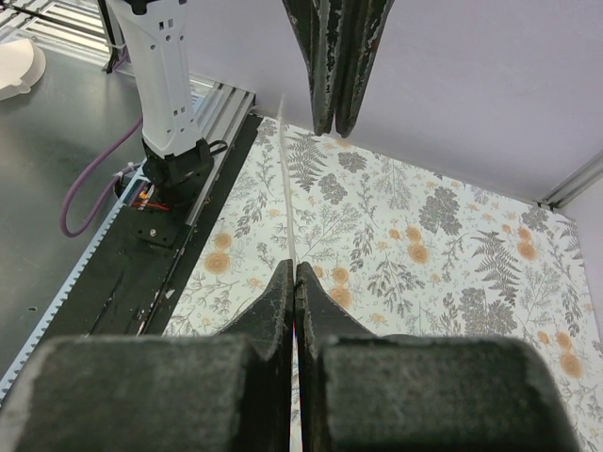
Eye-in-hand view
How far away does the surface at column 466, row 251 sit from the point where this was shot? Reply in plain English. The depth of the surface at column 466, row 251 is 69.3 cm.
Next, the distance between the surface at column 234, row 166 and the surface at column 352, row 152. Reply in plain English. The distance separating the surface at column 234, row 166 and the surface at column 352, row 152 is roughly 25.1 cm.
What is the depth separation between the surface at column 321, row 110 and the surface at column 352, row 152, the farther of the two? Reply in plain English. Depth-wise, the surface at column 352, row 152 exceeds the surface at column 321, row 110 by 64.5 cm.
Using depth, how far is the surface at column 568, row 200 from the surface at column 477, row 226? Reply in plain English. The surface at column 568, row 200 and the surface at column 477, row 226 are 26.8 cm apart.
How far is the surface at column 234, row 166 from me, looking through this camera? Reply in plain English. The range from the camera to the surface at column 234, row 166 is 69.8 cm.
the surface at column 568, row 200 vs the surface at column 524, row 298, which is further away
Reply in plain English. Between the surface at column 568, row 200 and the surface at column 524, row 298, the one lying at greater depth is the surface at column 568, row 200.
How far does the surface at column 321, row 110 sit from the surface at column 524, row 298? Reply in plain English. The segment joining the surface at column 524, row 298 and the surface at column 321, row 110 has a length of 68.5 cm.
From the viewpoint of this shot, is the surface at column 477, row 226 under 100 cm away? Yes or no? Yes
